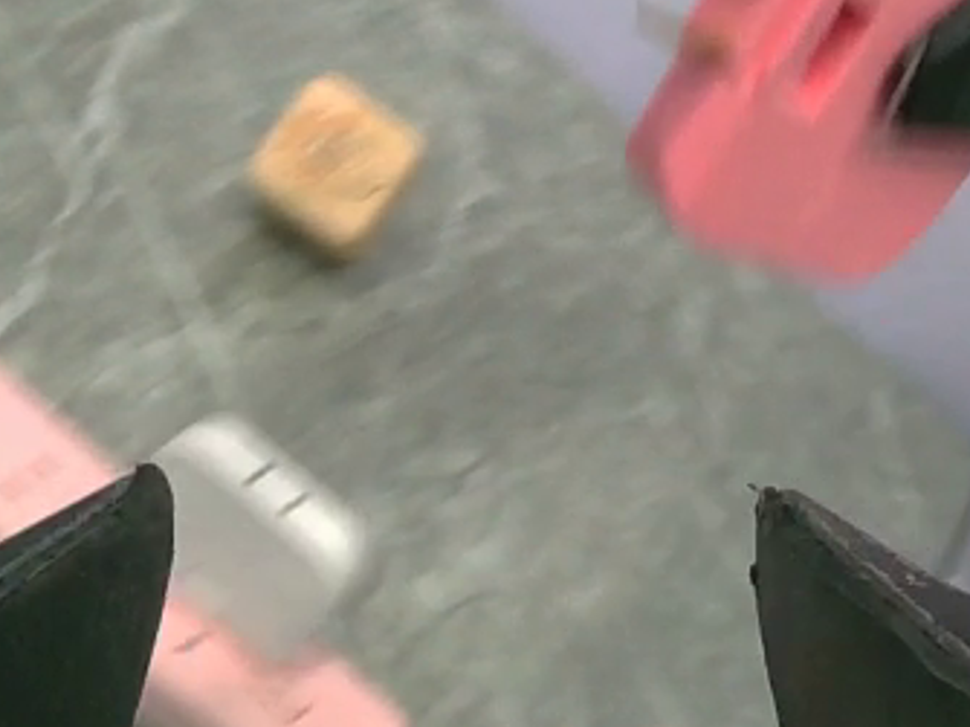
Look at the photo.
(1) Scanning this photo from top to bottom, which of the tan cube at column 340, row 160 or the white adapter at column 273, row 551 do you reach last?
Solution: The white adapter
(2) In a depth map where nearer surfaces are rendered brighter, which of the white adapter or the tan cube at column 340, row 160 would appear darker?
Solution: The tan cube
(3) A card covers exactly one half of the image, left or right. Which half must it be if the white adapter is showing?
Solution: Right
(4) Suppose scene points in front of the lens get negative z values. Which object's z is the maximum of the two, the white adapter or the tan cube at column 340, row 160?
Solution: The white adapter
